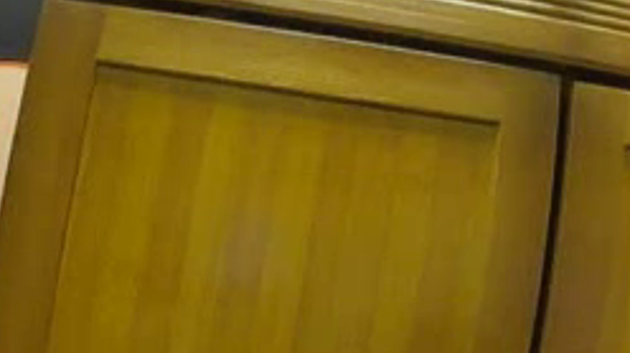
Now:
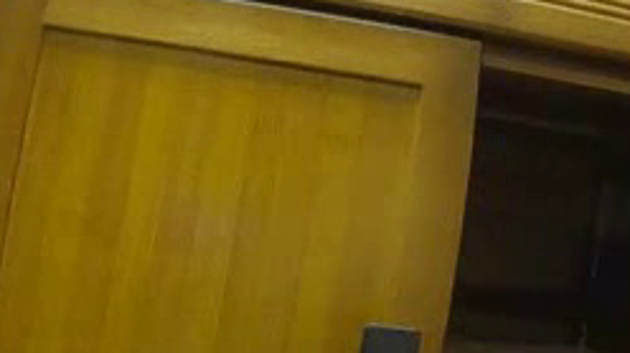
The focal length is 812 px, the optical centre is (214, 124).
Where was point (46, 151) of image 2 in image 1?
[102, 193]
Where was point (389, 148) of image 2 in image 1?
[467, 189]
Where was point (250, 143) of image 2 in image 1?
[320, 184]
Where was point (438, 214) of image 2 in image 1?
[517, 257]
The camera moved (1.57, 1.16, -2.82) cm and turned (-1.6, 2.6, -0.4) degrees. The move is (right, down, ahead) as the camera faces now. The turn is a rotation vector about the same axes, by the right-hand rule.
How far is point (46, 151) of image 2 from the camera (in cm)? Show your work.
Match in image 1: (102, 193)
Lens distortion: too large to triangulate
Depth ≈ 43.3 cm
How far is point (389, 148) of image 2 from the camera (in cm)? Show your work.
Match in image 1: (467, 189)
Lens distortion: too large to triangulate
Depth ≈ 44.2 cm
